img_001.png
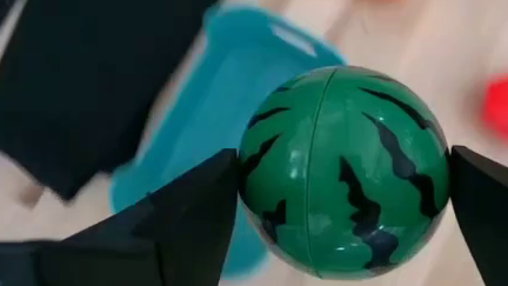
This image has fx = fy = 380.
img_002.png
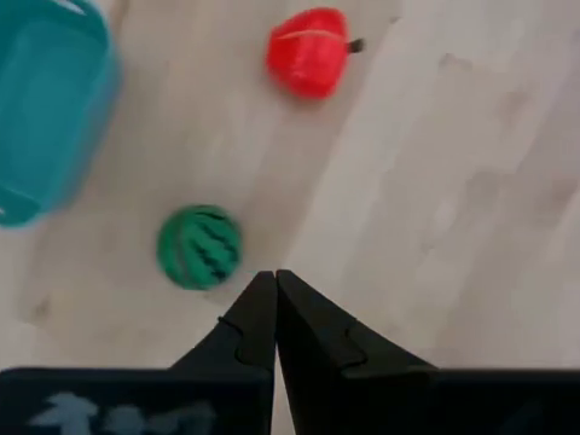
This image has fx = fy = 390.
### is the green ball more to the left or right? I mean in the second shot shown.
left

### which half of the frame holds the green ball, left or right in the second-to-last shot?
right

